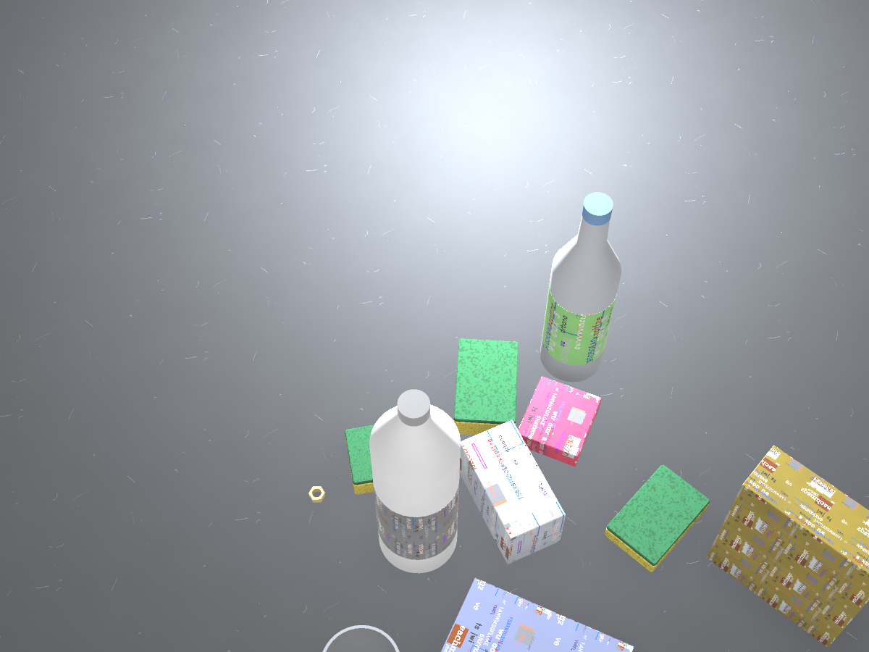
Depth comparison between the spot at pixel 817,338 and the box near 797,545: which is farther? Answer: the spot at pixel 817,338
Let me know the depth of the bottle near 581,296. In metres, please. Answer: 1.34 meters
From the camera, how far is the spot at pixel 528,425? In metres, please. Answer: 1.43 meters
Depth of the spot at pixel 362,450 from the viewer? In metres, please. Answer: 1.41 meters
